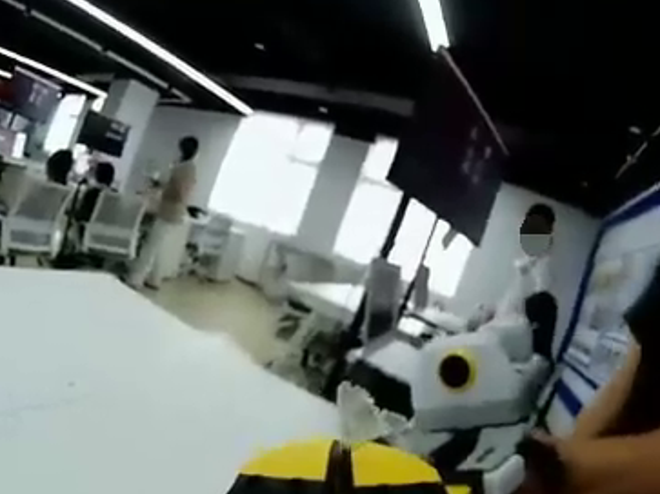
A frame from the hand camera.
Prompt: How much extra distance from the camera does the spot at pixel (606, 302) have compared with the spot at pixel (410, 175)?
Response: about 2.07 m

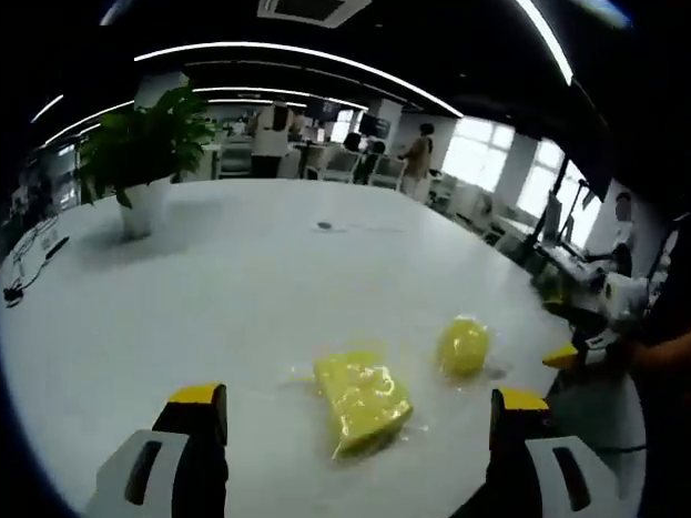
Prompt: How much extra distance from the camera does the white table at (214, 291) have compared with the round block at (463, 344)?
Response: about 0.05 m

